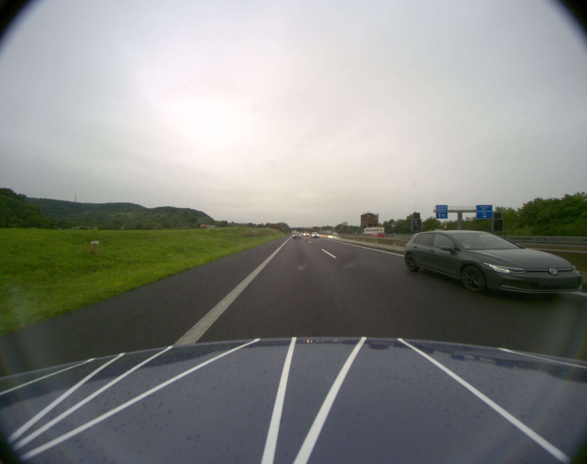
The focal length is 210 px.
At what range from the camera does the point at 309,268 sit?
9.37 m

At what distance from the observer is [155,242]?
17605 millimetres

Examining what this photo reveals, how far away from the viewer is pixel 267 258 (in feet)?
44.7

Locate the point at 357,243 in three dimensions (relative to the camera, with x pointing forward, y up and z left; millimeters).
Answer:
(23576, -1020, -7154)

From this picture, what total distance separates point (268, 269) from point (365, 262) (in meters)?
4.97

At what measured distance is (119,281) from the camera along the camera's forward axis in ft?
24.9

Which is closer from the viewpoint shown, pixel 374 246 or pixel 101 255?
pixel 101 255

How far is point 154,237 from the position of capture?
20.2 metres

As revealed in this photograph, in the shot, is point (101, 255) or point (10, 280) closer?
point (10, 280)

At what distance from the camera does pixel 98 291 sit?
649 centimetres

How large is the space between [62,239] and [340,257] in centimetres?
1655

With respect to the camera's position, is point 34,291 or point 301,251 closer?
point 34,291

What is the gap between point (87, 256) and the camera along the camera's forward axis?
9.82m

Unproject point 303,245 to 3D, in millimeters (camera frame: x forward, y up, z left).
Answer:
(25685, -1332, -1153)

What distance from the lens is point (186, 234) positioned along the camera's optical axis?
2696cm

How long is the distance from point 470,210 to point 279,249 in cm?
5731

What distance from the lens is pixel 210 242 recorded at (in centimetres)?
2389

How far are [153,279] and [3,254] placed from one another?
633 centimetres

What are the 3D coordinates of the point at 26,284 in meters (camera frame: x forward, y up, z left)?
(6.58, -1.61, 8.55)

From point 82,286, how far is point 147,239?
12.4m

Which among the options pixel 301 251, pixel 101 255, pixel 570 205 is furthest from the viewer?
pixel 570 205

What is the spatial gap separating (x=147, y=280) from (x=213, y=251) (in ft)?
38.4

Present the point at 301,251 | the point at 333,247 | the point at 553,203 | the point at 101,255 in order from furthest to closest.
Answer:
the point at 553,203
the point at 333,247
the point at 301,251
the point at 101,255
